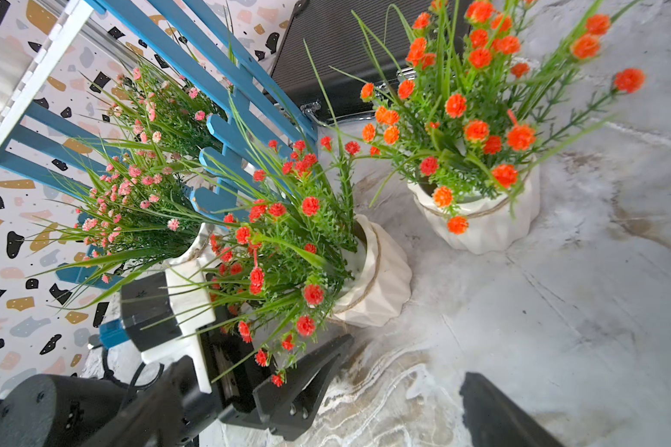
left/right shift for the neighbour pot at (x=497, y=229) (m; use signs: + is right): 0.127
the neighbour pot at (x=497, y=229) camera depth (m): 0.214
